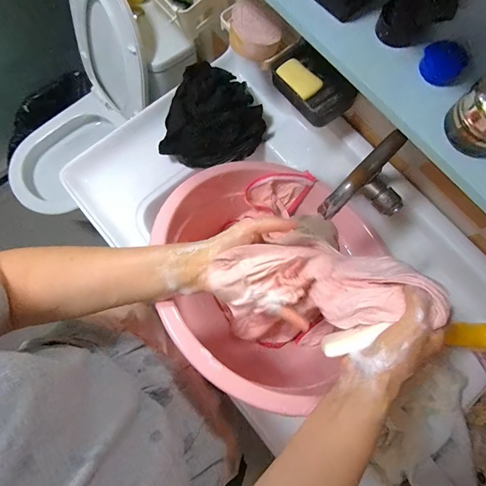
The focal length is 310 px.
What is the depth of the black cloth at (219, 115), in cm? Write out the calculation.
Edge pixels: (164, 125), (267, 125)
Real span ≈ 20.3 cm
Apparent span = 267 − 164 = 103 px
Distance = focal length × real span ÷ apparent span = 310 × 20.3 ÷ 103 = 61.1 cm
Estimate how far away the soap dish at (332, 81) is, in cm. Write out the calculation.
Edge pixels: (282, 53), (342, 114)
Real span ≈ 14.7 cm
Apparent span = √((342 − 282)² + (114 − 53)²) = 86 px
Distance = focal length × real span ÷ apparent span = 310 × 14.7 ÷ 86 = 53.0 cm
